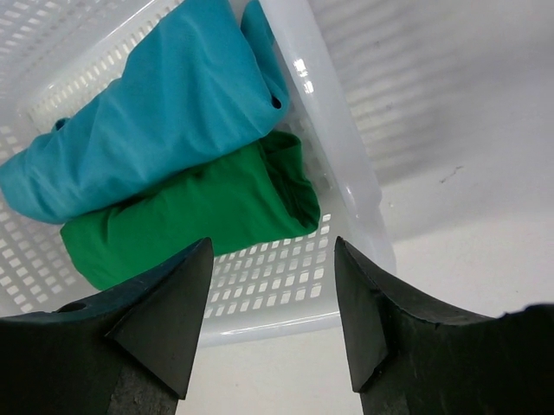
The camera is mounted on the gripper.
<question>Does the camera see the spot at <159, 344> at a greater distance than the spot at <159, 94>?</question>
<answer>no</answer>
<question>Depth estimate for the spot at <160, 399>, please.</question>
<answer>9.0 cm</answer>
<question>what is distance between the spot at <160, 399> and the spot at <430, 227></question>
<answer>22.8 cm</answer>
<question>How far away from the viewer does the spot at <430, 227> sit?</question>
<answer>26.1 cm</answer>
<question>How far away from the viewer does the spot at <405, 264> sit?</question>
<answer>28.1 cm</answer>
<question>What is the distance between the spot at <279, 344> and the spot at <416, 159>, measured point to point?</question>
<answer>24.1 cm</answer>
